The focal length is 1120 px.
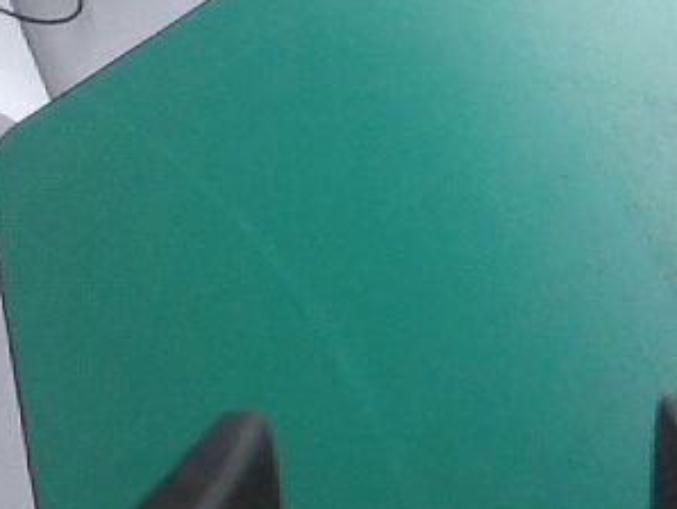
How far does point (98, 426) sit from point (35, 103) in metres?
1.261

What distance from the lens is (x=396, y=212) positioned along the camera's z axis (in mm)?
574

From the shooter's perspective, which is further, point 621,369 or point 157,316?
point 157,316

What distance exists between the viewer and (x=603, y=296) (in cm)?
50.2

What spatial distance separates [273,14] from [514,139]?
7.38 inches

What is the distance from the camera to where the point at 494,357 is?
0.519 metres

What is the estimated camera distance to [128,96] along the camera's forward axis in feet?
2.296

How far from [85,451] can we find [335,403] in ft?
0.493

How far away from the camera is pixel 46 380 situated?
652mm

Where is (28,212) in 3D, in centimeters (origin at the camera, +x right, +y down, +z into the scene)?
(-18.7, -2.6, 70.7)

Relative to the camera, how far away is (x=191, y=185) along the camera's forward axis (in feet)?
2.132

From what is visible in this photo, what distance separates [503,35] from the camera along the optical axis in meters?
0.578

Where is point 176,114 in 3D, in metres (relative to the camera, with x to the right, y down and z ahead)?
(-0.096, -0.083, 0.675)

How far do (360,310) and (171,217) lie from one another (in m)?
0.143

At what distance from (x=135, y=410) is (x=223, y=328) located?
0.210ft

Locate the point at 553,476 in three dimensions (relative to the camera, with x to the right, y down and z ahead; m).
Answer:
(0.093, 0.096, 0.487)

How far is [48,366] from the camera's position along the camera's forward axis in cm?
65.4

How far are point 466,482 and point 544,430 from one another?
4.3 cm

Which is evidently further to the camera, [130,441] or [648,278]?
[130,441]

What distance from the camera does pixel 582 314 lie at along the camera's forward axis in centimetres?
50.4
